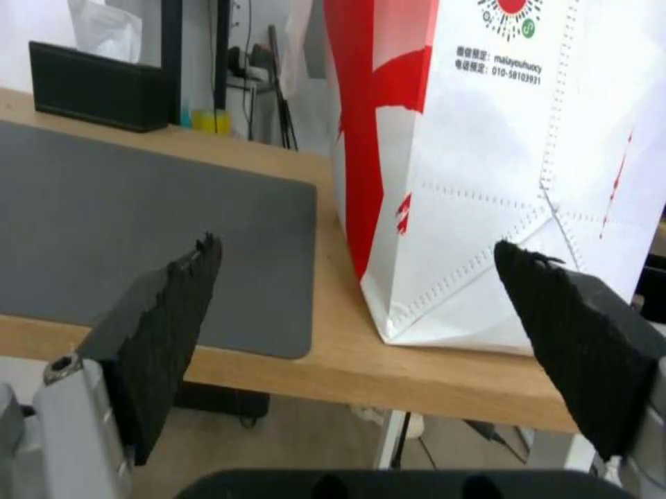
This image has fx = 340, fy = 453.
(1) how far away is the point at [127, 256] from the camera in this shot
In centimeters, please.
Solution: 30.3
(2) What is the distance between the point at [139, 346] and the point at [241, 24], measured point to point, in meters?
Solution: 2.540
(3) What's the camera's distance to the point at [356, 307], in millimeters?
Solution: 300
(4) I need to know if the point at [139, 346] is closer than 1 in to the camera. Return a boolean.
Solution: False
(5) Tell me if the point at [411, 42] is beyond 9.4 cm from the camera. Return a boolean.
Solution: True
